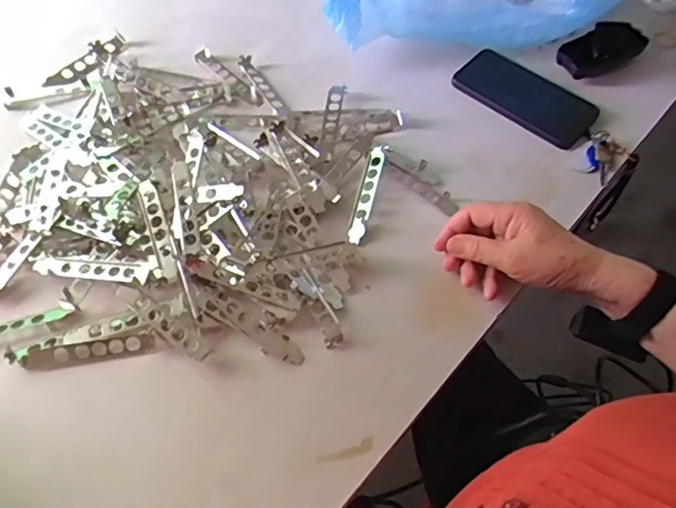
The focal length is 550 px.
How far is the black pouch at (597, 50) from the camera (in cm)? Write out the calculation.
Opposite edges: (567, 71), (635, 28)
Actual size ≈ 10.0 cm
Apparent size = √((635 - 567)² + (71 - 28)²) = 80 px
Distance from the camera = focal length · actual size / apparent size = 550 · 10.0 / 80 = 68.8 cm
